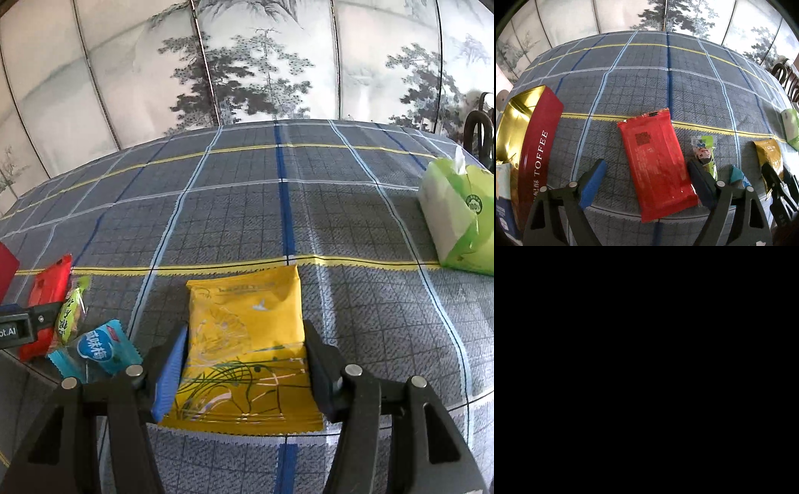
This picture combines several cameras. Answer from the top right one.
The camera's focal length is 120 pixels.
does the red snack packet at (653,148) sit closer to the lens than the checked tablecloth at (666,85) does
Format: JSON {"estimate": true}
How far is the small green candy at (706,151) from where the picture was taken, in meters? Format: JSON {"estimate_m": 0.107}
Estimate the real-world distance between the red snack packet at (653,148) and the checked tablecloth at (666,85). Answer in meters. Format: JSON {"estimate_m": 0.103}
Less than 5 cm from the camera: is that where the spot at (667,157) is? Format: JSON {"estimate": false}
